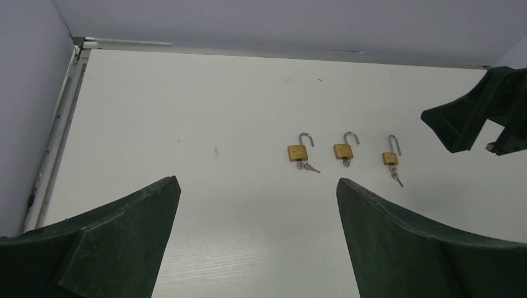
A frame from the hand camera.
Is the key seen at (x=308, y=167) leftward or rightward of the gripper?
Right.

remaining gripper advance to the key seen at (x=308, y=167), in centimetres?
Around 23.5 centimetres.

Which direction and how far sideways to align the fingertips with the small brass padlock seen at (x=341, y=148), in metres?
Right 0.157 metres.

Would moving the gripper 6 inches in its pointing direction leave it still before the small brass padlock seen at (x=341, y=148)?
Yes.

